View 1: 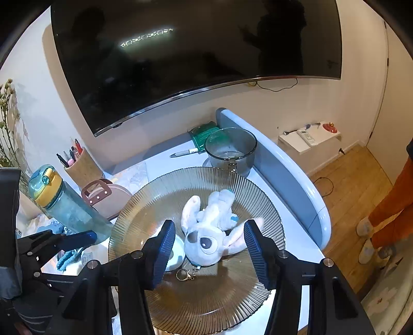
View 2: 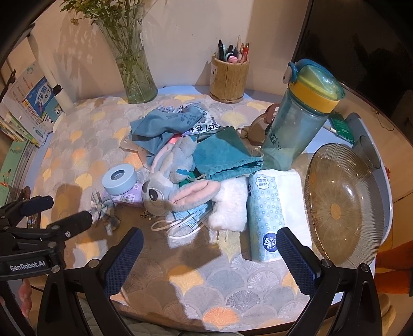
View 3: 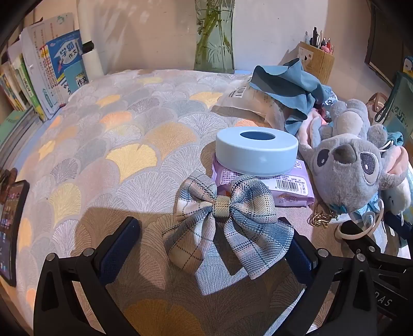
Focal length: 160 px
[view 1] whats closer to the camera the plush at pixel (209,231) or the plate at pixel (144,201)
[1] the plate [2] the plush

[2] the plush

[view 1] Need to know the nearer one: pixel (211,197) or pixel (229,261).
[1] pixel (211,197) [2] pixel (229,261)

[2] pixel (229,261)

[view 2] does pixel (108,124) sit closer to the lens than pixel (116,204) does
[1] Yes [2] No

[2] No

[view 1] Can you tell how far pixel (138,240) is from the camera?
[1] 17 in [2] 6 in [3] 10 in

[3] 10 in

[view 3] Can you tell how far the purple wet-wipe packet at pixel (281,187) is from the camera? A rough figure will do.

4 in

